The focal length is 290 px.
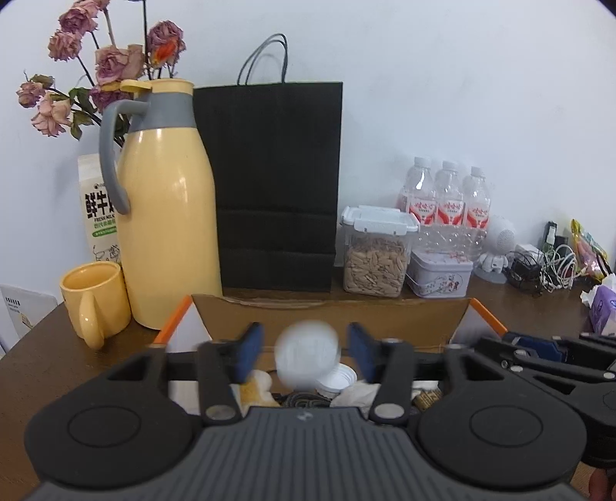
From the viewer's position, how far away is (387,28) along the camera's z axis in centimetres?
41.0

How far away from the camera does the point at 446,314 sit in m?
0.306

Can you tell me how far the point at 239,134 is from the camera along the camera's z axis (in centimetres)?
40.0

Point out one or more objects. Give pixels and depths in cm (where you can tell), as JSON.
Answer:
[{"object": "tissue pack", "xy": [603, 308]}, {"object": "yellow thermos", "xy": [166, 215], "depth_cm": 29.4}, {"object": "open cardboard box", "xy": [329, 318], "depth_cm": 30.3}, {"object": "seed container", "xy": [375, 254], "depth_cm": 42.9}, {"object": "black paper bag", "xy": [277, 185], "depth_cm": 42.0}, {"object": "tin", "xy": [439, 276], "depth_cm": 43.9}]

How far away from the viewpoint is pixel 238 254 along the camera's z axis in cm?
45.6

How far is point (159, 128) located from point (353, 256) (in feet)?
1.068

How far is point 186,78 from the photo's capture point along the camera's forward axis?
44.7cm

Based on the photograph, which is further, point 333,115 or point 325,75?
point 325,75

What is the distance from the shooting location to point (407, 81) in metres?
0.451

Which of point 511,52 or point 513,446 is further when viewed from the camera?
point 511,52

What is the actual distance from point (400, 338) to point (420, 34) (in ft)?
1.827

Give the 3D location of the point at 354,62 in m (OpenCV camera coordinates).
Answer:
(0.090, -0.362, 0.442)

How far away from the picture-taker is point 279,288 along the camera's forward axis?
18.52 inches

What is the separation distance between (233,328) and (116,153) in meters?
0.364

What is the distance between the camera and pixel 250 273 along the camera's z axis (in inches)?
18.30

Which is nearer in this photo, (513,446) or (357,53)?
(513,446)

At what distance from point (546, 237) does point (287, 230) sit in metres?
0.632

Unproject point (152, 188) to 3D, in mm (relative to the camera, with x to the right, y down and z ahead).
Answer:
(-169, -75, 278)
